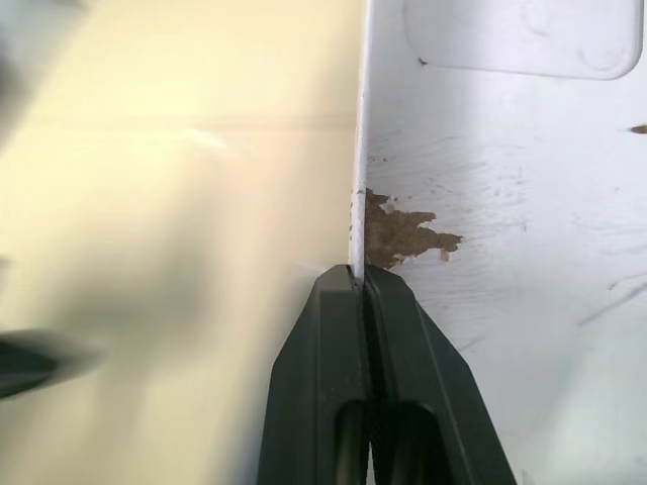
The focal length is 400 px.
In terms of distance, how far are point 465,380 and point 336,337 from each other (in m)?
0.022

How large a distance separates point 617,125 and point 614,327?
7.5 cm

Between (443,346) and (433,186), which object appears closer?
(443,346)

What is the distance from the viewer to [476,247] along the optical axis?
0.413 feet

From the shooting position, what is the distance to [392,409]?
6.0 cm

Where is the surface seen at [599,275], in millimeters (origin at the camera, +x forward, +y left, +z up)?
(118, -85, -10)

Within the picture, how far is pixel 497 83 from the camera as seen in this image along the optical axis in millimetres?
155

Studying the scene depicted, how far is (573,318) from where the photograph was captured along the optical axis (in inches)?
4.42

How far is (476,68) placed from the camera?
0.157 m

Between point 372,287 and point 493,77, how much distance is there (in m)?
0.122

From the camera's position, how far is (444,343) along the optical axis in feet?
0.224

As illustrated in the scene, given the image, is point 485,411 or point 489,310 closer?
point 485,411

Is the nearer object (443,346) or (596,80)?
(443,346)

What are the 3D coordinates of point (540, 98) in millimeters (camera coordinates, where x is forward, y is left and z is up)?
(150, -85, 55)

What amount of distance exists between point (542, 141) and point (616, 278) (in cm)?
5.3

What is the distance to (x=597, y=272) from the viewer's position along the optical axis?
11.9cm

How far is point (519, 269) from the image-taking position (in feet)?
0.396

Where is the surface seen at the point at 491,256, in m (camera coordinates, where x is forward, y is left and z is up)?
(0.124, -0.054, -0.004)

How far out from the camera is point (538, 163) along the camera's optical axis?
13.8 cm

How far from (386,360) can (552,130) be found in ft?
0.406

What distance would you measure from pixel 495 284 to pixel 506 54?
0.099 metres
